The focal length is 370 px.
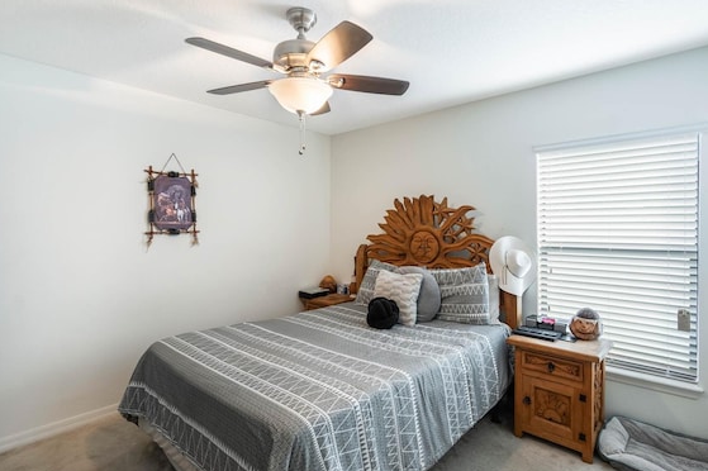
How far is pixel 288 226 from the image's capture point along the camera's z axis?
3.96m

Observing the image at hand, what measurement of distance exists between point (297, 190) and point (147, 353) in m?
2.26

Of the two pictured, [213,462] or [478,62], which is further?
[478,62]

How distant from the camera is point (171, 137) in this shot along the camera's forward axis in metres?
3.08

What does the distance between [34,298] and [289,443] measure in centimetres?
225

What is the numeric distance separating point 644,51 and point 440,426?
2528 millimetres

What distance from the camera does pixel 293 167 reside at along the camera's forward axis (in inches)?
157

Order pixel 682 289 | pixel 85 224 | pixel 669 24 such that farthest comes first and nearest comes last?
pixel 85 224 → pixel 682 289 → pixel 669 24

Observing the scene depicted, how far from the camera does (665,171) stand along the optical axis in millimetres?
2292

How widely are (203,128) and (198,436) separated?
8.26 feet

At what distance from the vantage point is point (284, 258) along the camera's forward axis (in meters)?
3.94

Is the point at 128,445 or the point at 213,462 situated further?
the point at 128,445

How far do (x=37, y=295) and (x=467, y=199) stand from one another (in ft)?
10.8

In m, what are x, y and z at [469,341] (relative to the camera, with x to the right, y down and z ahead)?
(0.73, 0.67, 2.32)

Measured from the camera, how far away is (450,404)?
78.5 inches

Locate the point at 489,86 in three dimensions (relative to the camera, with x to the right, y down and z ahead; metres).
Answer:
(1.05, -1.15, 2.79)

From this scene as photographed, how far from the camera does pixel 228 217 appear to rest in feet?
11.4

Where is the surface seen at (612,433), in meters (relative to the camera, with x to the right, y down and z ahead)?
(1.60, 1.22, 2.26)

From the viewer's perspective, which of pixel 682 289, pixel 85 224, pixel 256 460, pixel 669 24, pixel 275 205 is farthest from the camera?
pixel 275 205

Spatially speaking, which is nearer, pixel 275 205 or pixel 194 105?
pixel 194 105

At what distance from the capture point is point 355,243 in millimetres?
4159

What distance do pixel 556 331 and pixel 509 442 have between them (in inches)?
31.4

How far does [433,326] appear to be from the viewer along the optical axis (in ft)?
8.67
